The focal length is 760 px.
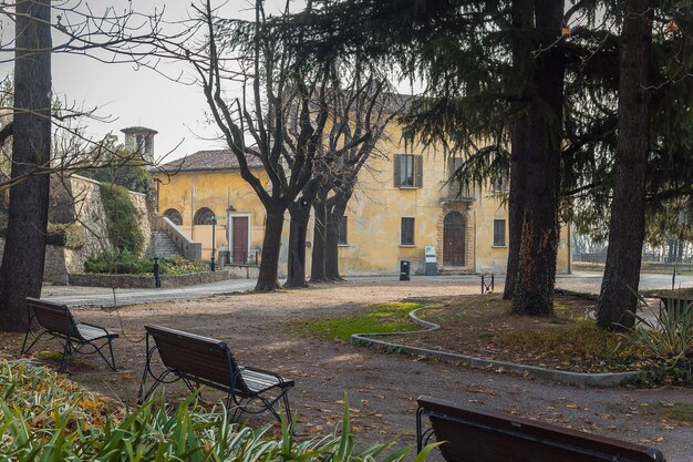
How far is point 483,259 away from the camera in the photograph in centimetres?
4319

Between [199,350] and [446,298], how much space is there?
12.9 metres

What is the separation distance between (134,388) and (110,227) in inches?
940

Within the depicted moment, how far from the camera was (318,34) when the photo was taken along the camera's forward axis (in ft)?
44.9

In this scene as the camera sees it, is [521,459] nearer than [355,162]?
Yes

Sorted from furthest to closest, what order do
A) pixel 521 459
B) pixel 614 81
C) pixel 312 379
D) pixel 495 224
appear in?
pixel 495 224 > pixel 614 81 > pixel 312 379 > pixel 521 459

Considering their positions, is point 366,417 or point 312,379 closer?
point 366,417

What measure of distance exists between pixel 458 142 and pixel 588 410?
27.7 feet

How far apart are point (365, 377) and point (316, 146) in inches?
542

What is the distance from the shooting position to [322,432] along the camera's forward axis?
19.8 ft

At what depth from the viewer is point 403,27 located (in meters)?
12.9

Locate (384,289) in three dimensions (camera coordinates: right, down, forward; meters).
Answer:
(1.31, 2.02, 26.17)

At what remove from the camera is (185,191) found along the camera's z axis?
44.9m

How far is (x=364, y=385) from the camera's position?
8.53 meters

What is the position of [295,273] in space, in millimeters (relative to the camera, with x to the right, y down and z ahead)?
(-1771, 1447, 26203)

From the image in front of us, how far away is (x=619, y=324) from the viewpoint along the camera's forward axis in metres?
10.4

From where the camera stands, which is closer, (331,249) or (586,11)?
(586,11)

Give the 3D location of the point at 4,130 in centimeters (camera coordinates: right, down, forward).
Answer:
(-483, -143, 1078)

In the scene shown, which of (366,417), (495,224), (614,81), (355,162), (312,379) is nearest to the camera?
(366,417)

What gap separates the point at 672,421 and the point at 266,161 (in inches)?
678

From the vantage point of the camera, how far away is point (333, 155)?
23.6 m

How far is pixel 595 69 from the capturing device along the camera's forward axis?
13.0m

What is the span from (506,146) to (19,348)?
10.8m
